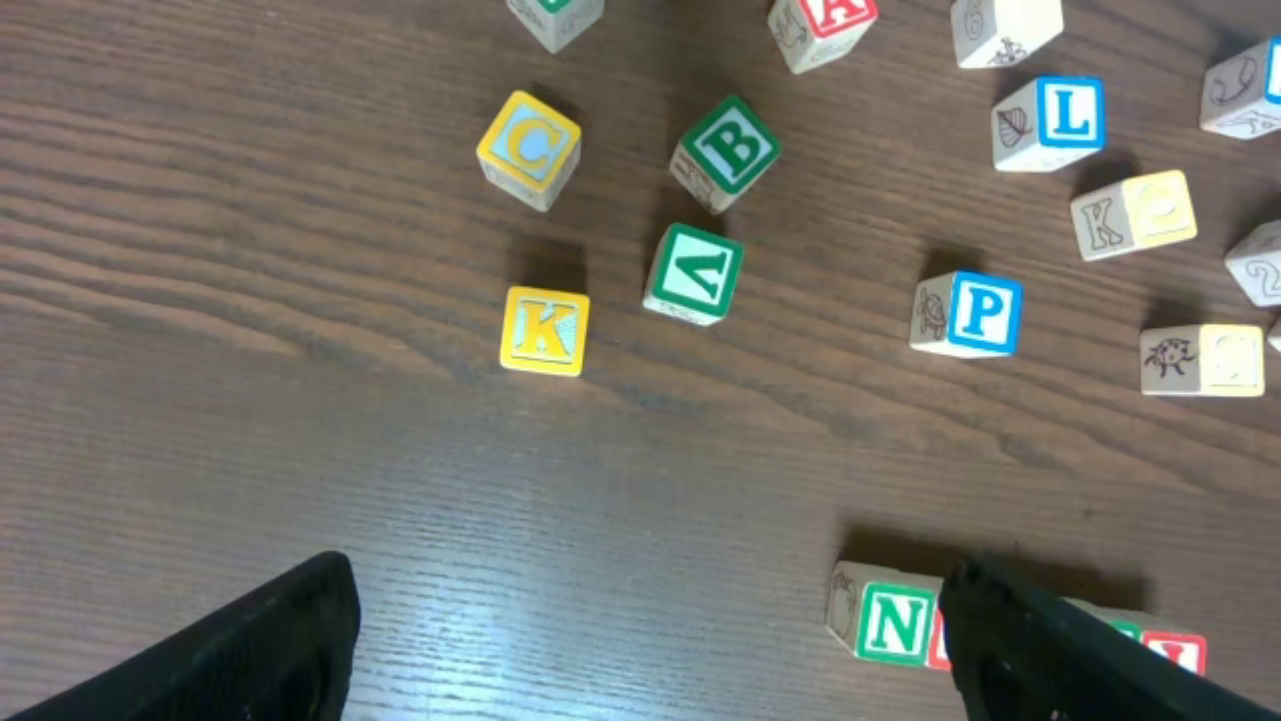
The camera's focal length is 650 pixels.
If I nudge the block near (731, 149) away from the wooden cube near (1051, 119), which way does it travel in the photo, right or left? left
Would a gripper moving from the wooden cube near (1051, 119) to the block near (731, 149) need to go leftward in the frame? yes
